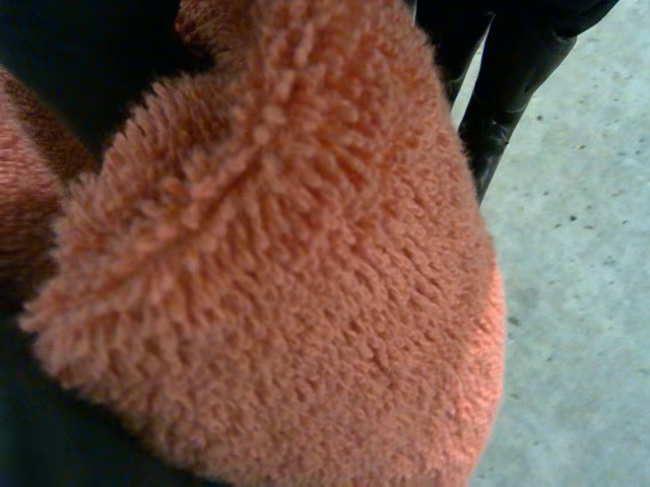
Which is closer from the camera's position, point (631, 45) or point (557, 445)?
point (557, 445)

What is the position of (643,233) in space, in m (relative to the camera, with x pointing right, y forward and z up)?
(0.372, 0.458, 0.007)

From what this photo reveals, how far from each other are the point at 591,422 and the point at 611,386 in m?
0.045

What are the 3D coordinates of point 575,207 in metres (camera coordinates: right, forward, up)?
(0.301, 0.471, 0.039)

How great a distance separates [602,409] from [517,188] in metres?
0.259

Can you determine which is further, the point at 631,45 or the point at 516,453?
the point at 631,45

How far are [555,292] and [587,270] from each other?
46 millimetres

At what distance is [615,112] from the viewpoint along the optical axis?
49.2cm

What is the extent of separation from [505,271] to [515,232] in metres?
0.049

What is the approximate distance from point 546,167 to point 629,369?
243 mm

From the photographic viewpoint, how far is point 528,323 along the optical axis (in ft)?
1.470

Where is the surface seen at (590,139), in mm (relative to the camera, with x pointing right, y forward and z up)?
(331, 488, 124)

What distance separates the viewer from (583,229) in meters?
0.465

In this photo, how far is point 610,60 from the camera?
508 mm

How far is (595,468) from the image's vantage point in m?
0.411

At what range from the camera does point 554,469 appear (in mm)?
414

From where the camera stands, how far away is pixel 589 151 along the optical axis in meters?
0.484

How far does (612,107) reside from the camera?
494 millimetres

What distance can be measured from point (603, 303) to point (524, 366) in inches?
4.55

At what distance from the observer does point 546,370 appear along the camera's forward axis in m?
0.435
